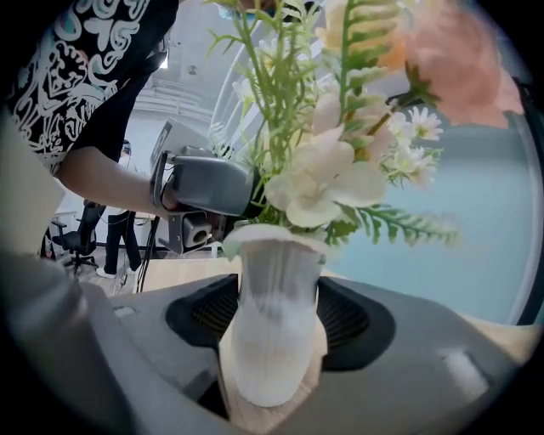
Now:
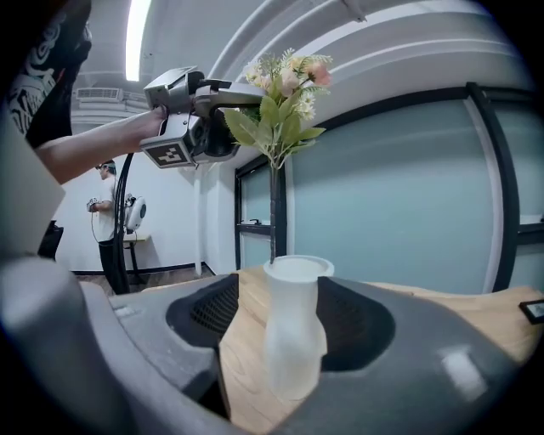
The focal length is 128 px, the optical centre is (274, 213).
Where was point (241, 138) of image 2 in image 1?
moved
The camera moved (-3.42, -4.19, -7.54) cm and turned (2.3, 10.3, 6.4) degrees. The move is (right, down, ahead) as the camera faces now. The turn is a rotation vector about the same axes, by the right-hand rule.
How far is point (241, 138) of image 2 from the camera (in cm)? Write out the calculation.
In image 1: it moved, so can't triangulate
Depth by eye ~ 13.0 cm
